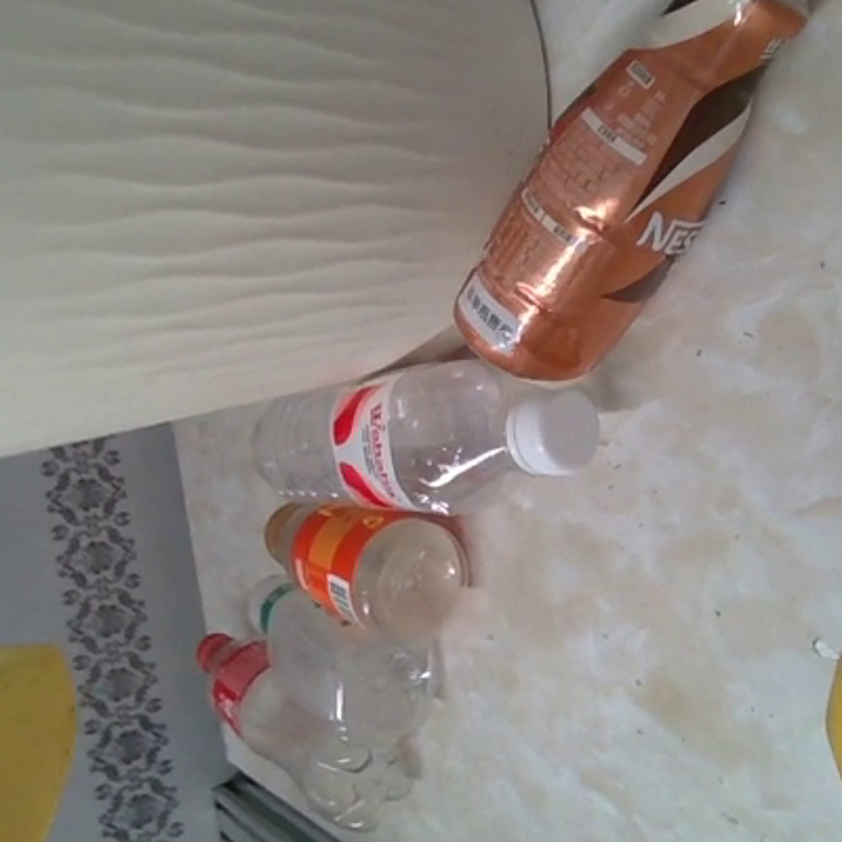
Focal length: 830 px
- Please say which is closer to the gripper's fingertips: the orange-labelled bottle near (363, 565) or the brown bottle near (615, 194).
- The brown bottle
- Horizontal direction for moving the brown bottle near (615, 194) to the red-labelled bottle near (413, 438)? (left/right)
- Left
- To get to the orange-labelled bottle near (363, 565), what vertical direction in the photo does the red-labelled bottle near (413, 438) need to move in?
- Down
